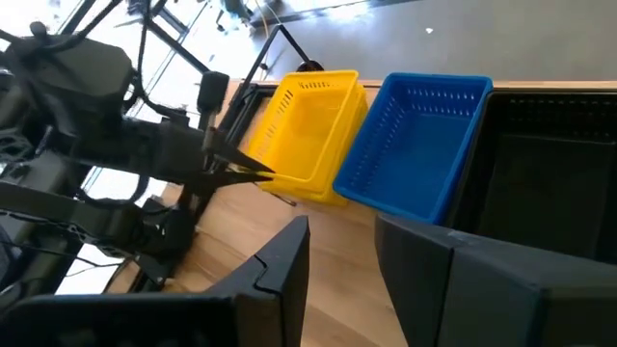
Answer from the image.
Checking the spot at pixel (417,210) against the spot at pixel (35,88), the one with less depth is the spot at pixel (35,88).
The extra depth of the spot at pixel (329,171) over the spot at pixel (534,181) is 78 mm.
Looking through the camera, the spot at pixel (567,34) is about 1282 mm away.
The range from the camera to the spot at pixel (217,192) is 632 mm.
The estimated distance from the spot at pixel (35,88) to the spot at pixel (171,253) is 412 mm.
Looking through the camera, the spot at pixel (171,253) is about 590 mm away.
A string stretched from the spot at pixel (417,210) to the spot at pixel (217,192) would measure 415 mm.
